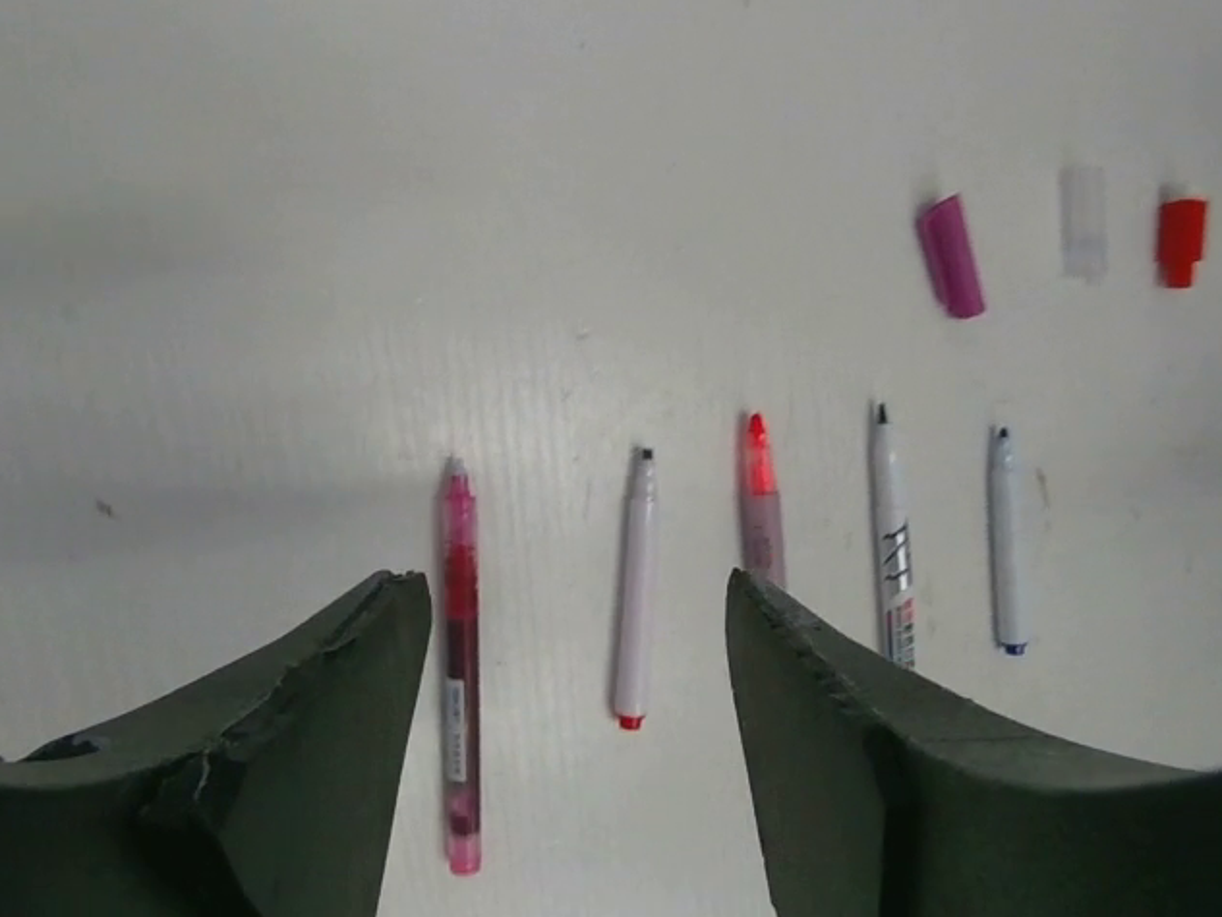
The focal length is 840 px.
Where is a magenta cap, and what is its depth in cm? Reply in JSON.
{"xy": [940, 227], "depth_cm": 28.7}
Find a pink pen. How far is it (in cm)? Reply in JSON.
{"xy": [463, 799], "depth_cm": 24.2}
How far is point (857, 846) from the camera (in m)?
0.072
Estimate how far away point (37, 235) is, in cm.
19.8
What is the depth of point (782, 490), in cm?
28.1
